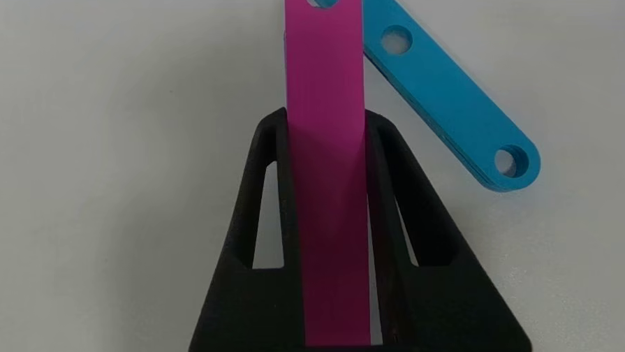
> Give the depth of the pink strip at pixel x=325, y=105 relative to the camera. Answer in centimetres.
Its depth is about 11.4 centimetres.
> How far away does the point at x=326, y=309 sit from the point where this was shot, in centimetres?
Maybe 12.1 centimetres.
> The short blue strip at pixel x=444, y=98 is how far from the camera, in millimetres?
The depth is 138 millimetres.
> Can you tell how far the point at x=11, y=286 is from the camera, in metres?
Somewhere near 0.132 metres.
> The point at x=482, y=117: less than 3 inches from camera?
No.
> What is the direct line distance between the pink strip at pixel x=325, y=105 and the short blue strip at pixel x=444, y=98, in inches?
~1.8 inches
